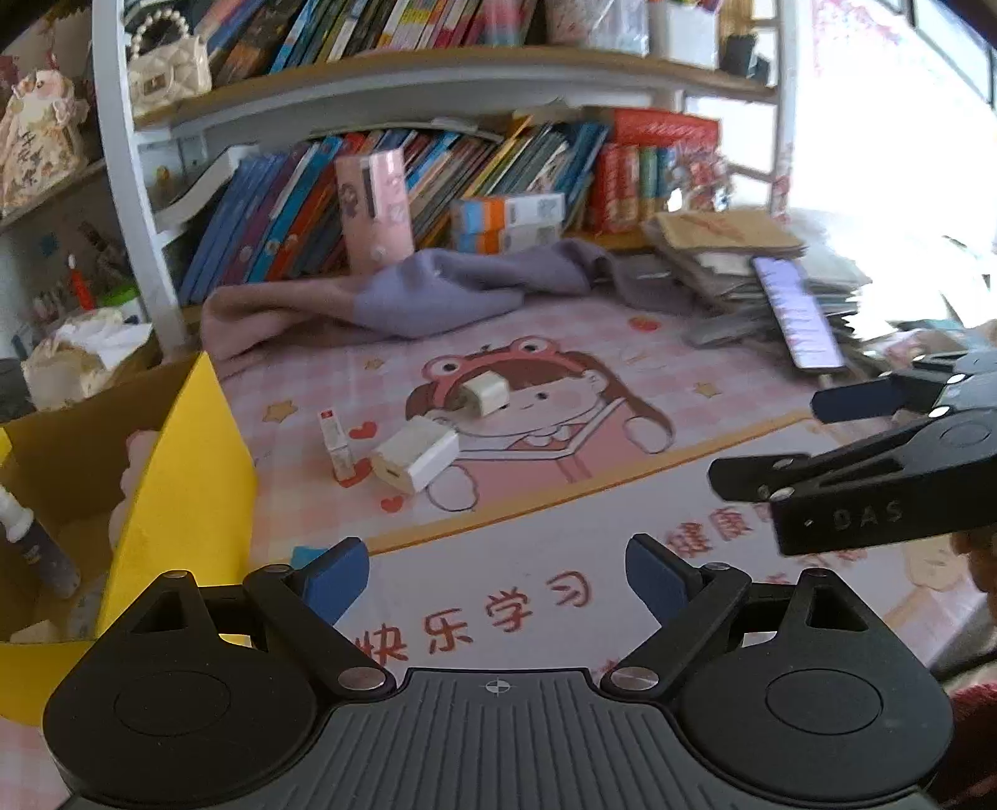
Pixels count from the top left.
Operator: Would the yellow box @ (187, 493) be on the right or left hand side of a person facing the camera head-on?
Robot: Right.
Operator: Which way, left or right, is the wrong direction to pan the camera to centre the small white-and-red box @ (334, 443)?
Robot: Right.
Operator: If the small white-and-red box @ (334, 443) gets towed away from the middle of the image, which side goes first, left or right?
Robot: Left.
